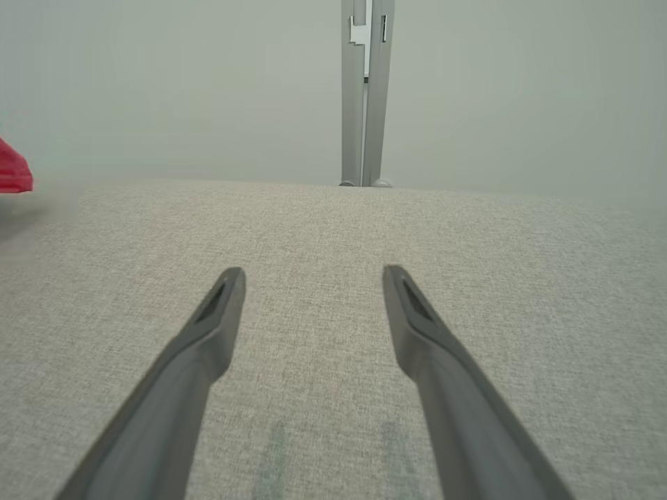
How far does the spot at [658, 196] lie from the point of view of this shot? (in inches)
About 23.6in

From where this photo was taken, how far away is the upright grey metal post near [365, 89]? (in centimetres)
About 57.4cm

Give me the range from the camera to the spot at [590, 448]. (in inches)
About 5.8in

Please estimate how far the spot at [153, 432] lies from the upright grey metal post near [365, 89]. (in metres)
About 0.603m

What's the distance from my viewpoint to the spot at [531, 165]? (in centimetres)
About 60.6cm

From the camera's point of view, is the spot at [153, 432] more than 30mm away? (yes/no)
Yes

